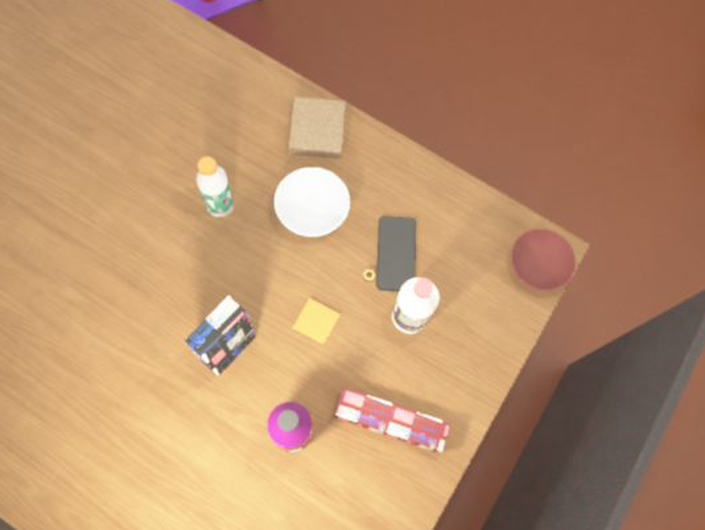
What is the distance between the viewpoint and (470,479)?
1.786 meters

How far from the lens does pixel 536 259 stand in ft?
4.184

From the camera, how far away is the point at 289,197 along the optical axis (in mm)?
1283

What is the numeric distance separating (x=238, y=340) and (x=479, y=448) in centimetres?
94.4

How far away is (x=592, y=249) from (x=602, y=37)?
765mm

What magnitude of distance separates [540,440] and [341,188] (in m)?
0.872

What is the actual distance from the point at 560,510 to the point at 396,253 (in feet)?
1.865

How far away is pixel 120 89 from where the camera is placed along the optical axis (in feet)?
4.451

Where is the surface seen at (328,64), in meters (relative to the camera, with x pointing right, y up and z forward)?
(-0.078, 0.641, 2.187)

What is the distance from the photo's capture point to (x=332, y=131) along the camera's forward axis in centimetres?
131.7

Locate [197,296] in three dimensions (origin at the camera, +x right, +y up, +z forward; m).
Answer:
(-0.278, -0.057, 1.225)

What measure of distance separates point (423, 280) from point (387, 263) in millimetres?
189

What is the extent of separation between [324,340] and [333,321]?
0.037 m

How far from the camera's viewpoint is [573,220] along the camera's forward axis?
204.7 centimetres

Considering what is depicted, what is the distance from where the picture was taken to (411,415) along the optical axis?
1.136m

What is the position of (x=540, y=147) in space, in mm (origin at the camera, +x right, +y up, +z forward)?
(587, 366, 2124)

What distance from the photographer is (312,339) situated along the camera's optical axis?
120.6 cm

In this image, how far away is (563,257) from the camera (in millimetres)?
1268
